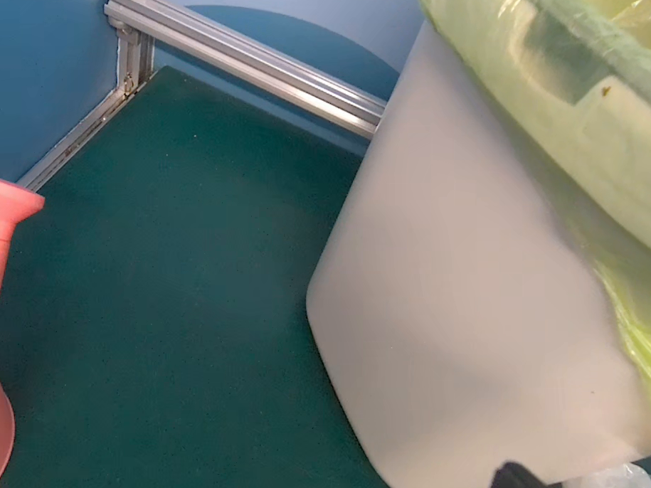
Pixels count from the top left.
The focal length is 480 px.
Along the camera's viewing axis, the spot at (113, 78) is 20 in out.
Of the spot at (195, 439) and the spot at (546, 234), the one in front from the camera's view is the spot at (546, 234).
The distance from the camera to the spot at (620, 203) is 6 in.
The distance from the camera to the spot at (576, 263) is 8 in.
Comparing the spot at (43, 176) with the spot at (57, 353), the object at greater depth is the spot at (43, 176).
